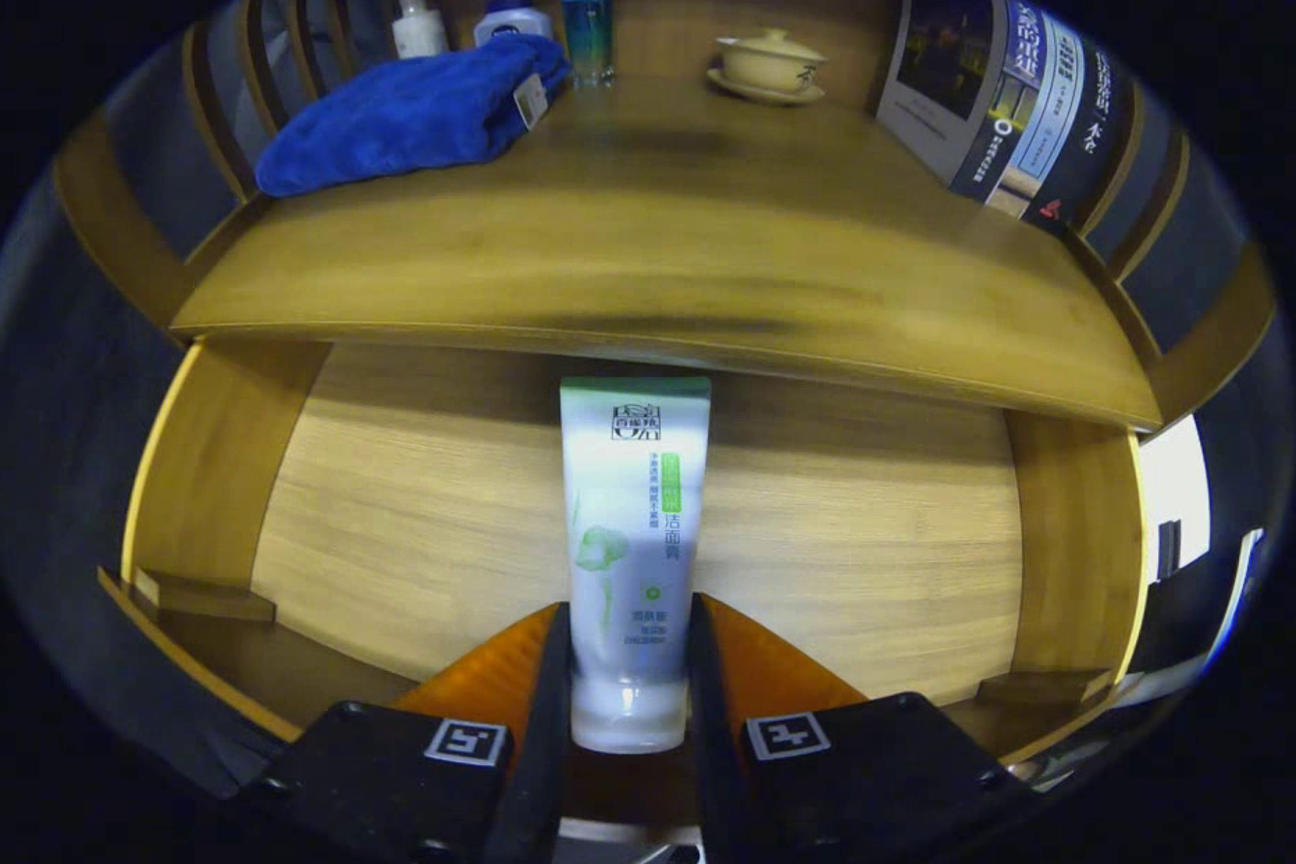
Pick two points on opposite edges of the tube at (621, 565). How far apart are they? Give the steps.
Physical span ≈ 3.3 cm
Edge pixels: (570, 565), (690, 565)
Span in the image = 690 − 570 = 120 px
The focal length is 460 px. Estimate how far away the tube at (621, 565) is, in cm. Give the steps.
Depth = focal length × physical span / span in the image = 460 × 3.3 / 120 = 12.7 cm
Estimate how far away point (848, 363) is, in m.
0.135
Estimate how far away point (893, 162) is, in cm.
20.9
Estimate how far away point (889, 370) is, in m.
0.134
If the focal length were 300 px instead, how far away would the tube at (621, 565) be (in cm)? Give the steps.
Depth = focal length × physical span / span in the image = 300 × 3.3 / 120 = 8.2 cm
